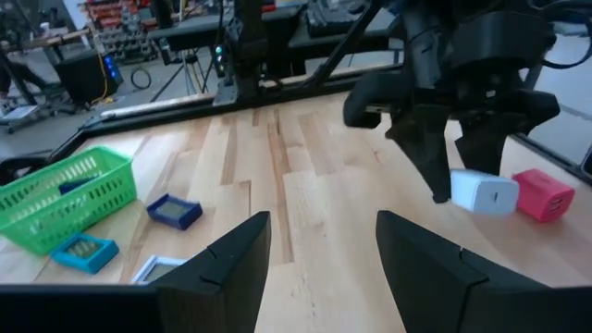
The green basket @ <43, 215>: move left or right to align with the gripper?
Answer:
right
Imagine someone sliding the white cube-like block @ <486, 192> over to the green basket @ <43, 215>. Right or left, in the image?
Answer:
left
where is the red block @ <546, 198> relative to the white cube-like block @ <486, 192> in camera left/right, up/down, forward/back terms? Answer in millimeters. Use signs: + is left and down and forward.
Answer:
-80, +8, +41
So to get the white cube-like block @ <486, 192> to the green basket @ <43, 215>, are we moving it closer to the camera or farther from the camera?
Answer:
farther
